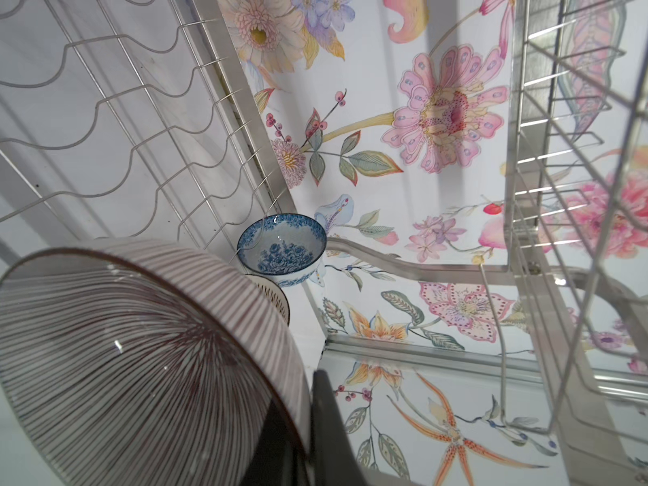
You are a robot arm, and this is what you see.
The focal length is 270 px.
Is the spot at (408, 363) further away from the camera than the ribbed bowl at (131, 358)? Yes or no?

Yes.

Is the spot at (137, 20) further away from the camera than the spot at (350, 414)? Yes or no?

No.

Is the spot at (429, 280) further away from the camera than the spot at (327, 385)? Yes or no?

Yes.

Is the spot at (98, 352) further away from the camera than the spot at (564, 159)? Yes or no?

No.

how far between the ribbed bowl at (131, 358) and the spot at (350, 414)
Roughly is fine. Tell me briefly.

Straight line: 60 cm.

How far off is the spot at (564, 159) from the spot at (98, 352)? Roughly is fine. Tell me briefly.

Around 49 cm, point to point.

